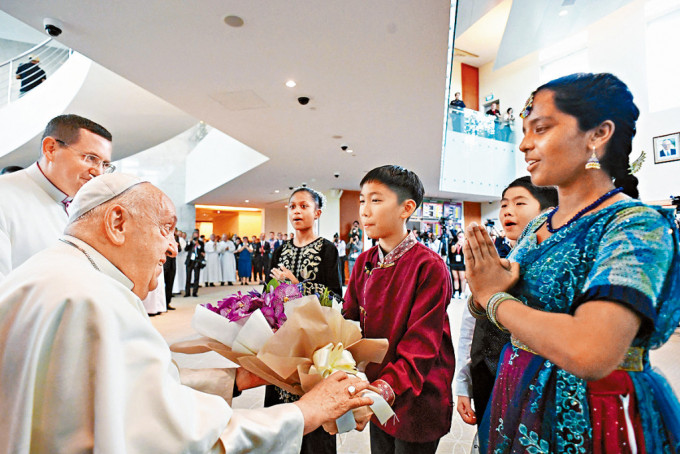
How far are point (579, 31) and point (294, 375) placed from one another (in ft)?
47.8

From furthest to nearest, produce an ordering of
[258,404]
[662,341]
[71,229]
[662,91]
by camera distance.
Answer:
[662,91]
[258,404]
[71,229]
[662,341]

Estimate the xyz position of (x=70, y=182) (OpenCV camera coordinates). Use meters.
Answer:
(-1.41, -0.23, 1.85)

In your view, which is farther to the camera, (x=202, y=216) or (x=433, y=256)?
(x=202, y=216)

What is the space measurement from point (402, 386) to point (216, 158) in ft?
38.0

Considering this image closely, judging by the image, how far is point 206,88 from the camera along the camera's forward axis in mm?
4840

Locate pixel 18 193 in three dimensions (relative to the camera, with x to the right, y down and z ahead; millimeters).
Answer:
(-1610, -168, 1769)

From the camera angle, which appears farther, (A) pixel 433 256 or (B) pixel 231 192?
(B) pixel 231 192

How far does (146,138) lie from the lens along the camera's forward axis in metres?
8.41

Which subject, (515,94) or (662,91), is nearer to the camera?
(662,91)

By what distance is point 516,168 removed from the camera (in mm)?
13273

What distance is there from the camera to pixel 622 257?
0.62m

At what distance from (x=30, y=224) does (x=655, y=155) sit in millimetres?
12520

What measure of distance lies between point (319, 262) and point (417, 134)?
17.0ft

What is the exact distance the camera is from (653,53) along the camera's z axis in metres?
9.60

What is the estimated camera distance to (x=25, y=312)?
2.25 feet

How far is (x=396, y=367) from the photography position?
1.14 metres

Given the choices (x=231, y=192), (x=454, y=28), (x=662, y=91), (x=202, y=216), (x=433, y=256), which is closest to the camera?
(x=433, y=256)

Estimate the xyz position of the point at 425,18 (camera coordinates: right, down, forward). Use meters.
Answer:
(0.80, -1.96, 3.32)

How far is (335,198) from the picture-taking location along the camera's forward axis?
1364cm

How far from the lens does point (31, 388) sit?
657mm

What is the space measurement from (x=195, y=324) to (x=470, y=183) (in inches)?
505

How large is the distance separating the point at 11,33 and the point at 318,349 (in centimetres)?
1682
